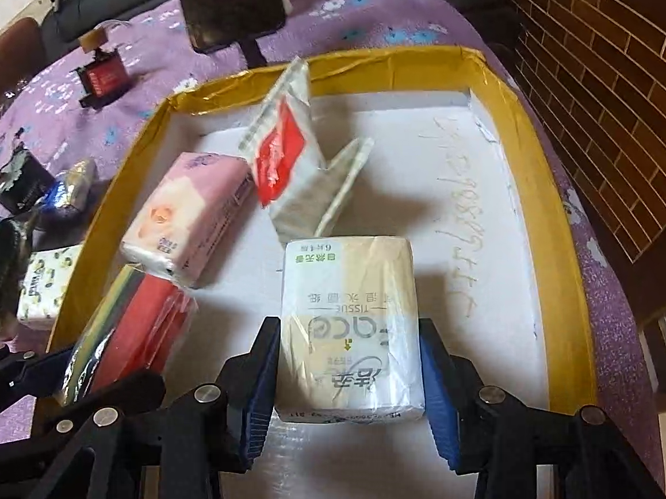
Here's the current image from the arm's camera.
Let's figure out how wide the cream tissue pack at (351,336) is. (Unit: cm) Probably around 4.4cm.
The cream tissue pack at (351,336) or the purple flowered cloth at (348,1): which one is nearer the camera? It looks like the cream tissue pack is nearer.
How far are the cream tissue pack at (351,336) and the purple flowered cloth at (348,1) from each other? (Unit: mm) approx 389mm
